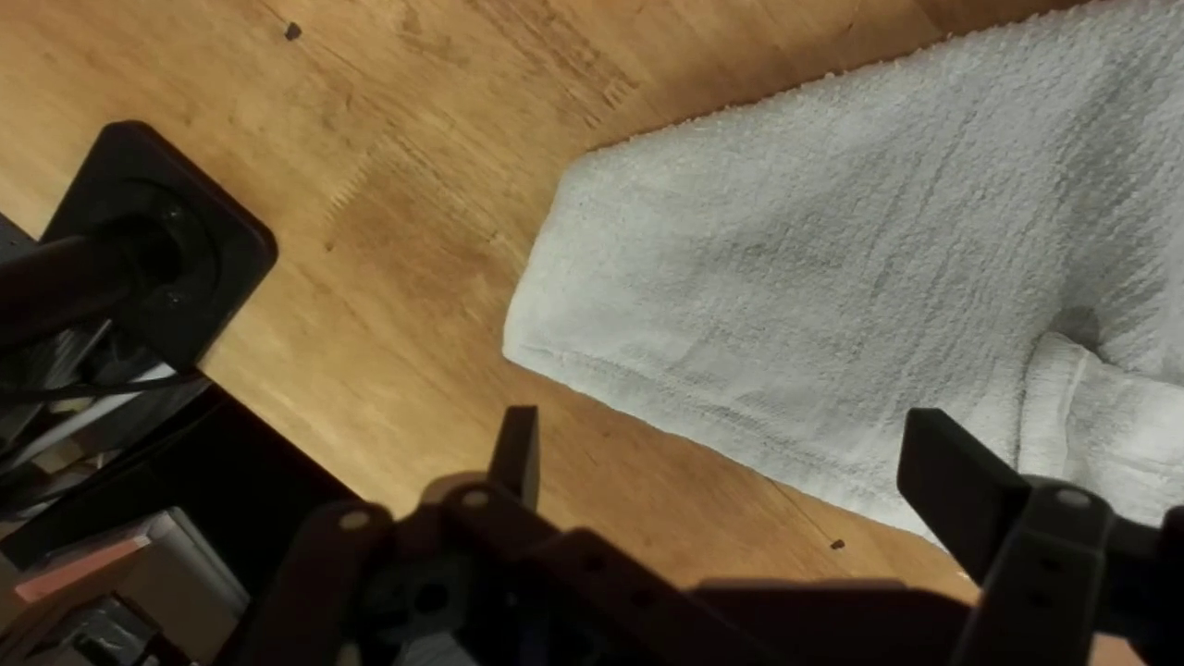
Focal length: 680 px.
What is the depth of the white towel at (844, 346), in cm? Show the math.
Physical size: about 17.0 cm
Edge pixels: (844, 75), (844, 506)
Size in pixels = 506 - 75 = 431 px
Distance from the camera = focal length * physical size / size in pixels = 680 * 17.0 / 431 = 26.8 cm
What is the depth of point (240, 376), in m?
0.297
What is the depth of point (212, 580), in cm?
84.4
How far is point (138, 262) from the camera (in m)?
0.252
